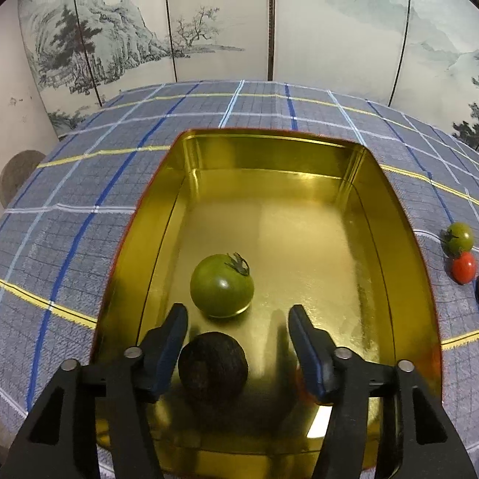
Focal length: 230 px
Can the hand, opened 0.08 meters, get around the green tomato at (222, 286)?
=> Yes.
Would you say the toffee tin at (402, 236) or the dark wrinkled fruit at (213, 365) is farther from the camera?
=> toffee tin
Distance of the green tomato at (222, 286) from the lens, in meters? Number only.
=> 0.116
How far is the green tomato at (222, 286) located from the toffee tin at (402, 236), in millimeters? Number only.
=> 126
